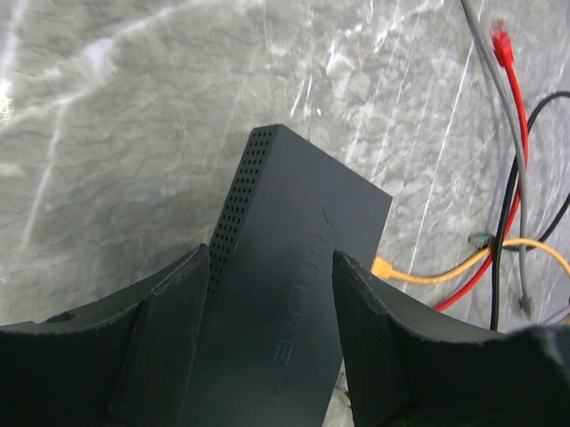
Report the depth value at the spot at <565, 309>.
583 mm
Is the camera more than 130 mm away from the spot at <386, 295>? (Y/N)
N
How much distance separates the camera from the spot at <214, 219>?
178 mm
Does the spot at <118, 320> fall at a range of less than 100 mm from the camera? (Y/N)
Y
Give me the range from the camera to the spot at <450, 237>.
323 mm
the depth at the spot at <340, 186>?
194 mm
Length of the straight line joining the spot at <214, 219> and the spot at <340, 186>?
71 mm
What depth does the camera see the spot at <196, 315> at?
130 mm
